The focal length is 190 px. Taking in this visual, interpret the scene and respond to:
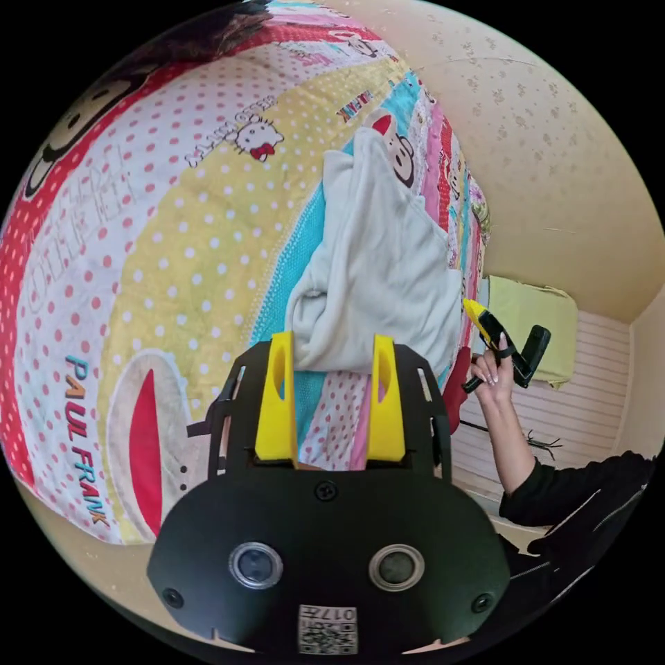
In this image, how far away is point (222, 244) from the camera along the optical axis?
5.28 inches

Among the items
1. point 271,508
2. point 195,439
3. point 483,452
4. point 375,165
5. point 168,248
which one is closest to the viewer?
point 271,508

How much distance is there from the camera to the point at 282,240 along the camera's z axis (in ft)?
0.57

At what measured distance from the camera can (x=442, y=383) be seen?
0.72 metres

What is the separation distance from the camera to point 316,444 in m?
0.24

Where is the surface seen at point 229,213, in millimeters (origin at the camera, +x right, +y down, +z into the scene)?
(-89, -106, 131)

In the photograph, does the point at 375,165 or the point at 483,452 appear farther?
the point at 483,452

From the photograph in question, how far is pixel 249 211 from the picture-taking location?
143 millimetres

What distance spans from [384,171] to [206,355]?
30.3 cm

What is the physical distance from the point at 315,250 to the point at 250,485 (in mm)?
212

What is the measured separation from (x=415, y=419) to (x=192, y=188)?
8.48 inches

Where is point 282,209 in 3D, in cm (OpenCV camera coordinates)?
(-5.2, -12.8, 16.5)

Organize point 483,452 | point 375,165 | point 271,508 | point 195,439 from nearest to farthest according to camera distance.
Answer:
point 271,508
point 195,439
point 375,165
point 483,452

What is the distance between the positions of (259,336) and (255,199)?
0.13 meters

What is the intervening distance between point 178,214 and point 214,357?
0.12m

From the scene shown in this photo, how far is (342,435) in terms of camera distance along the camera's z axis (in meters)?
0.28

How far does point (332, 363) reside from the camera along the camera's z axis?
210 mm

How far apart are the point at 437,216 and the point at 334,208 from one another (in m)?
0.44

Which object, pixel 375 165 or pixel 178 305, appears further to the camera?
pixel 375 165

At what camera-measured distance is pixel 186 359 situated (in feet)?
0.43

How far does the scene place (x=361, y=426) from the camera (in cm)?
31.1

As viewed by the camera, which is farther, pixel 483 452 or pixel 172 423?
pixel 483 452

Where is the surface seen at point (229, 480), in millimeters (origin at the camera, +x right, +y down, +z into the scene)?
(-32, 44, 45)
